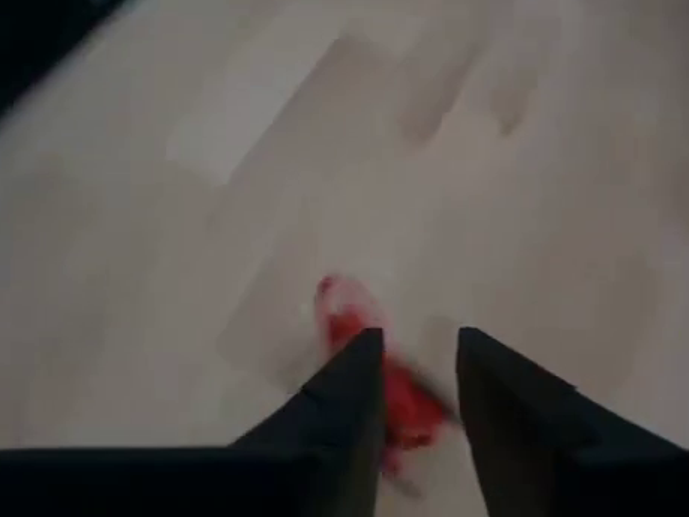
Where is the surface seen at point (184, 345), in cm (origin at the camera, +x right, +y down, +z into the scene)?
(-7.4, 4.1, 23.1)

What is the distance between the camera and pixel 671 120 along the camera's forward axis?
12.26 inches

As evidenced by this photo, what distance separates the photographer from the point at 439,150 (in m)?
0.284

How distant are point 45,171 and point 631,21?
393mm

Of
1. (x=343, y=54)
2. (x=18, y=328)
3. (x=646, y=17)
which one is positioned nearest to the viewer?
(x=18, y=328)

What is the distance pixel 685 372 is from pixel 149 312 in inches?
10.93

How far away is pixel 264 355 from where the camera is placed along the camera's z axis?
232 mm

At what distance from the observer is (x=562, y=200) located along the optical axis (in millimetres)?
280

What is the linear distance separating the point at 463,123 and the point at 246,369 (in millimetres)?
190

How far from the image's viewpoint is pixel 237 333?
0.235 meters

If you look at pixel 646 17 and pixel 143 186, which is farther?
pixel 646 17

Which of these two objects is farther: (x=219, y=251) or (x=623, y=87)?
(x=623, y=87)

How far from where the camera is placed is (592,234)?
0.273 meters

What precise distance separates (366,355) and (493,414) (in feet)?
0.078

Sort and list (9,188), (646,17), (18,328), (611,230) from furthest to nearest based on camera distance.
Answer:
1. (646,17)
2. (611,230)
3. (9,188)
4. (18,328)

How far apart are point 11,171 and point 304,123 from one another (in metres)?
0.152

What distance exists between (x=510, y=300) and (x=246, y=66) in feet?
0.667

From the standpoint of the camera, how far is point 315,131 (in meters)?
0.281

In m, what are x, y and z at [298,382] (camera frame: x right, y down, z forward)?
(-0.021, 0.058, 0.229)

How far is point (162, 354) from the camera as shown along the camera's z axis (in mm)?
229

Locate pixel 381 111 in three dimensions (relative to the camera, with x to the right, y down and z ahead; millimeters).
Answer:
(22, -87, 291)

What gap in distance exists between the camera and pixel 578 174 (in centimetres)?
28.8
